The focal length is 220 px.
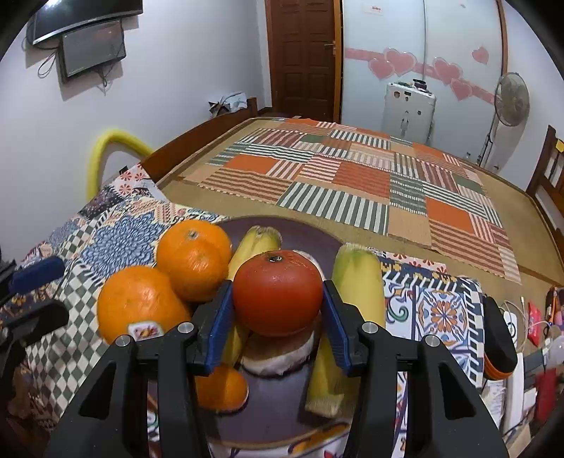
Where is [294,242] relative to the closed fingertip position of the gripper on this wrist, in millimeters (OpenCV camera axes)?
(16, -28, 65)

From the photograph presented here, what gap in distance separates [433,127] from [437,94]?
1.029 ft

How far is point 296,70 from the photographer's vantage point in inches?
79.14

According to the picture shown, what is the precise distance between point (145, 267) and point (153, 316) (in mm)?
37

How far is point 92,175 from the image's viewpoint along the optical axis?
2.793 feet

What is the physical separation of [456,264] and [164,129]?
1718 millimetres

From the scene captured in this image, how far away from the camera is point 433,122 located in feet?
4.330

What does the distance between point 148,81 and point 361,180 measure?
1.415m

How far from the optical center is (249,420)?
9.5 centimetres

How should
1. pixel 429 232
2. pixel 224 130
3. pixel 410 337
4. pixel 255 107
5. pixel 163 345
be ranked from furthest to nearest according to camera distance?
pixel 255 107, pixel 224 130, pixel 429 232, pixel 410 337, pixel 163 345

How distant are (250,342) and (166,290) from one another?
6.2cm

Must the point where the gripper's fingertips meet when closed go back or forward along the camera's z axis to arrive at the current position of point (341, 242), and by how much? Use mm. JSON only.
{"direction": "forward", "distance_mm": 56}

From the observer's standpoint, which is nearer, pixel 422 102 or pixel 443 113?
pixel 422 102

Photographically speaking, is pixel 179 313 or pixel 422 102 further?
pixel 422 102

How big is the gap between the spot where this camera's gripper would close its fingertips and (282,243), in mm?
73

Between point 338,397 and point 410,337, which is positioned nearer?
point 338,397

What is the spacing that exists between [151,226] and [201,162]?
24.39 inches

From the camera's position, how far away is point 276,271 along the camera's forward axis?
0.103 meters

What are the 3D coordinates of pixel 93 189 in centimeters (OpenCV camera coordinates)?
(-101.1, -25.0, 88.3)

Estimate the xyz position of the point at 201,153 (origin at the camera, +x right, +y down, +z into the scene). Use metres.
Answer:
(-0.319, -0.344, 0.855)

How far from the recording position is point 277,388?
0.116m

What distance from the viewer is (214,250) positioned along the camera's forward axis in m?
0.125

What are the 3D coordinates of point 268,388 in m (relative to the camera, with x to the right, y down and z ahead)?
(-0.005, 0.100, 0.116)

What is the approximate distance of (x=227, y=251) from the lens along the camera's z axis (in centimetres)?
16.3

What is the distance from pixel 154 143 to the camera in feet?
4.065

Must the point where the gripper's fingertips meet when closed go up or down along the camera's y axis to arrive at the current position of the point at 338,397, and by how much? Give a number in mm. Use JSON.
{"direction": "down", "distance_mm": 36}

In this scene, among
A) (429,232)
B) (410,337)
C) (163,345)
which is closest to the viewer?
(163,345)
